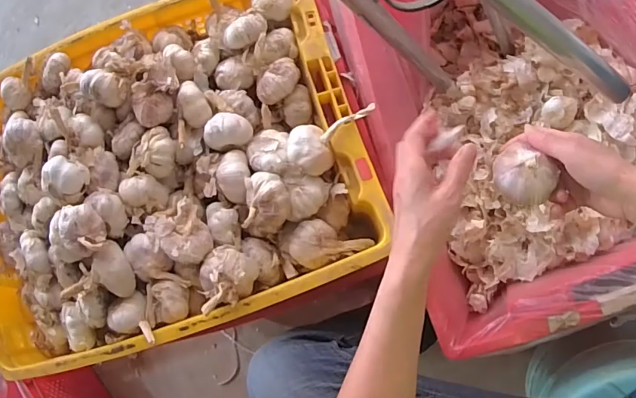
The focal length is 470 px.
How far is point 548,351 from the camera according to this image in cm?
68.1

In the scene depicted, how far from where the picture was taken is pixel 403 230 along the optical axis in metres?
0.380

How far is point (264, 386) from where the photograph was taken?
1.453 ft

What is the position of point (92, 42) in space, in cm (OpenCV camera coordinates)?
(-31.3, -17.9, 54.3)

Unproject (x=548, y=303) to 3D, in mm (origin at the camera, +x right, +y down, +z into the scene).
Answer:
(246, 127, 468)

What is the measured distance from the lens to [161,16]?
57.4cm

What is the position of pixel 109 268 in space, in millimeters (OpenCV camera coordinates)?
(-236, 84, 478)

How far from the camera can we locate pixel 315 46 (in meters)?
0.550

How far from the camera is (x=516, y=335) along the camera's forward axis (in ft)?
1.572

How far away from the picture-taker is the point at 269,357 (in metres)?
0.458

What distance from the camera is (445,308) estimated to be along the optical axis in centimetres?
52.4

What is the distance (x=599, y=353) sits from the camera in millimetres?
532
